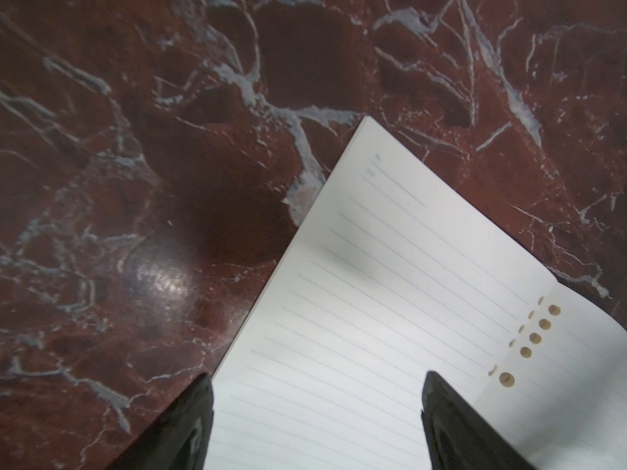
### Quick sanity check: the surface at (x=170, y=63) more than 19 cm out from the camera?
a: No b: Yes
a: No

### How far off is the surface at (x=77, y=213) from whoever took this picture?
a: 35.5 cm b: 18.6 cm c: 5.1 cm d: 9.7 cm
d: 9.7 cm

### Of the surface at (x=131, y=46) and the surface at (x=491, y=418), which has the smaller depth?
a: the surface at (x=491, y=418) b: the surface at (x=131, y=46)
b: the surface at (x=131, y=46)

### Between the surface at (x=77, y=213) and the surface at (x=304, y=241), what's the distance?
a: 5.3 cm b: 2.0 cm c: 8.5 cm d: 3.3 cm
c: 8.5 cm

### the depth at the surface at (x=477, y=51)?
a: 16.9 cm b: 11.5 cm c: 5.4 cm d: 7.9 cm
b: 11.5 cm

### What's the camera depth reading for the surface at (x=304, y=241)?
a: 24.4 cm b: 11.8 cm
b: 11.8 cm

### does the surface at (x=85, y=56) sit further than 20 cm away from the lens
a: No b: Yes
a: No

